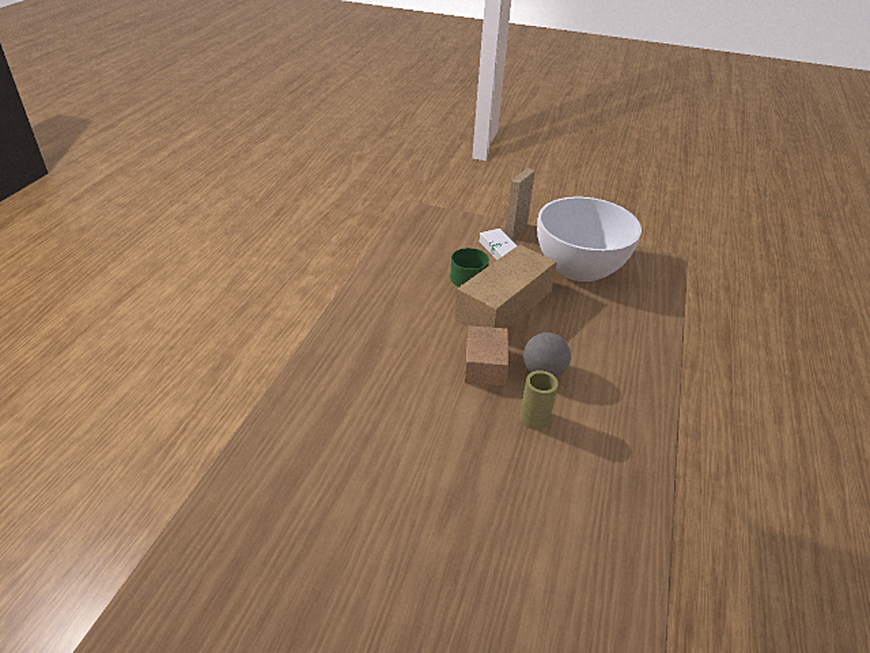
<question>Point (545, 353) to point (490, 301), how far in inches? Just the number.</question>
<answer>5</answer>
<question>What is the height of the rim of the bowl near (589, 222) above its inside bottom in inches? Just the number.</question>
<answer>4</answer>
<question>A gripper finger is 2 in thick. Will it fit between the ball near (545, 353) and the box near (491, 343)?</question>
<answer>No</answer>
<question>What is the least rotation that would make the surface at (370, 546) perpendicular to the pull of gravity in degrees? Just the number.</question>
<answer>0</answer>
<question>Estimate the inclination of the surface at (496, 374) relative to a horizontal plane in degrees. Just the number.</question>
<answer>90</answer>
